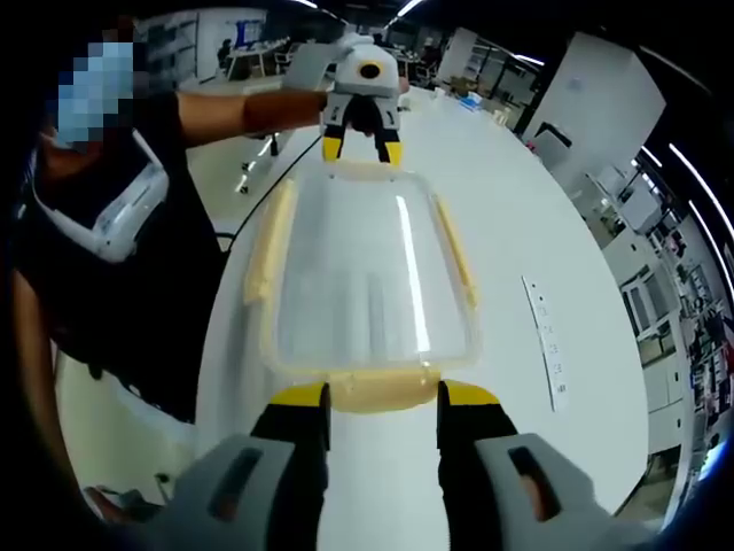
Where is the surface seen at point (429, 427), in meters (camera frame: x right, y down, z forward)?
(0.066, 0.199, 0.275)

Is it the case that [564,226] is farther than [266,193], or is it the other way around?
[564,226]

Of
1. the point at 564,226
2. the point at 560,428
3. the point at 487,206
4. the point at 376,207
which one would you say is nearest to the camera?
the point at 376,207

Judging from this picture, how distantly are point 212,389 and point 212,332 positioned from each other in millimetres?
84

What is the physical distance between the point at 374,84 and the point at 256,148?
6.935 feet

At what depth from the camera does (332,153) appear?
0.760 feet

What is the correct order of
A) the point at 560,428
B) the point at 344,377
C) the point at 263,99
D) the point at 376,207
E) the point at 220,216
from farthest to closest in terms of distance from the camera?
1. the point at 220,216
2. the point at 263,99
3. the point at 560,428
4. the point at 376,207
5. the point at 344,377

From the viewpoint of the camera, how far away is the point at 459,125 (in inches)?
37.57

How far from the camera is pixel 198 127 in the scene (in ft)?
0.973

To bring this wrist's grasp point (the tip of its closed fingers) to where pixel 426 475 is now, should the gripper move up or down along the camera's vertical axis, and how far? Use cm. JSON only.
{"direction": "down", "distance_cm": 20.3}

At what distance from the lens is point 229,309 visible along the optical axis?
305mm

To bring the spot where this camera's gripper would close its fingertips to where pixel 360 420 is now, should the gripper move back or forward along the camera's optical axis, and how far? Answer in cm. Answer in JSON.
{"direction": "forward", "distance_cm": 13.9}

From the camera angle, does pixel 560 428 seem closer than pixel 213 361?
No

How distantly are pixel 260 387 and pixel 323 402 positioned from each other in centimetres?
23.4

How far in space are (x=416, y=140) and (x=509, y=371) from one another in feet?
2.405

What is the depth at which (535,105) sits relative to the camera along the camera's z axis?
231.4cm

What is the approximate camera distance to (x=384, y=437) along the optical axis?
25.9 centimetres

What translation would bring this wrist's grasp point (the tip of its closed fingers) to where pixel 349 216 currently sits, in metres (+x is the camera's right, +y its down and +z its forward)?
(-0.041, -0.115, 0.097)

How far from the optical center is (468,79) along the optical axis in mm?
4649

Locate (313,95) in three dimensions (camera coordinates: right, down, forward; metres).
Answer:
(-0.117, -0.324, 0.325)

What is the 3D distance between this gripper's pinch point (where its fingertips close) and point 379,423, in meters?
0.192

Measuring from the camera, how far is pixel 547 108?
1951 mm

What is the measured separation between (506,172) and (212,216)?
1.676 meters

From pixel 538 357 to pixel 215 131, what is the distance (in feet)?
2.518

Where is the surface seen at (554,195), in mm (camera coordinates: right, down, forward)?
(752, -359, 797)

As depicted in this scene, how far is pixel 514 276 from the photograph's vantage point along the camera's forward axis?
46.1 centimetres

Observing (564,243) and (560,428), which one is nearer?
(560,428)
